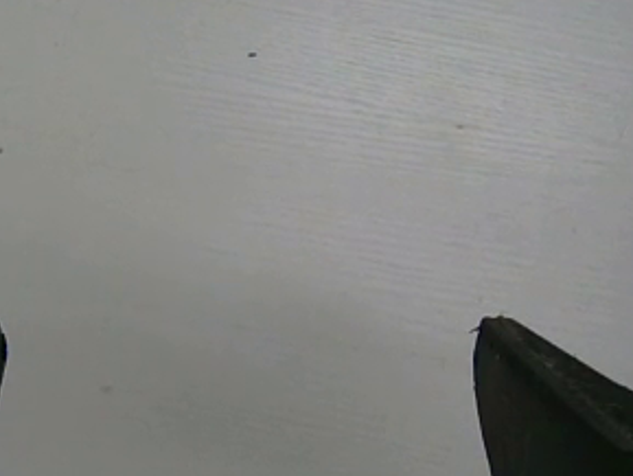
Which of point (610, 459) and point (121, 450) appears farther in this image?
point (121, 450)

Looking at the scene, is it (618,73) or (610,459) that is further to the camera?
(618,73)

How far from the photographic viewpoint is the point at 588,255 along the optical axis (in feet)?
1.41

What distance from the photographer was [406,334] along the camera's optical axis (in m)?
0.43

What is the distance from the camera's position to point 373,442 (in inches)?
16.64

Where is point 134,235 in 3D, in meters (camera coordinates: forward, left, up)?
(0.426, 0.091, 0.001)

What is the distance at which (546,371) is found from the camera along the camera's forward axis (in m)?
0.12

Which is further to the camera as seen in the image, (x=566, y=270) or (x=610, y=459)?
(x=566, y=270)

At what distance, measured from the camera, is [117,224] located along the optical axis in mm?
426

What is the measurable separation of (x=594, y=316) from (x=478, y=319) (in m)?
0.06

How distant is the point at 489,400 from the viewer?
14.1 centimetres

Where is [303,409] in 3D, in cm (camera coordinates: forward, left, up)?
(42.3, 0.7, -8.4)

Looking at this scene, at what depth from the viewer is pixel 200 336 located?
0.42 metres

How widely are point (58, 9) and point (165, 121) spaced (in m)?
0.08

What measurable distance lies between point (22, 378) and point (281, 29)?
0.22 m

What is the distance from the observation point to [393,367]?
16.74 inches

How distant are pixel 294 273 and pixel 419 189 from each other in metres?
0.07

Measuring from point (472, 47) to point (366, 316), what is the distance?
5.69 inches

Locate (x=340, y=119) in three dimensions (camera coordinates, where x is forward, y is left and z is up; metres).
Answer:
(0.432, -0.012, 0.059)

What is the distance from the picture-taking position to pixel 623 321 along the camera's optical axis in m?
0.43

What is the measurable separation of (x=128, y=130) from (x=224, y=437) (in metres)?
0.16
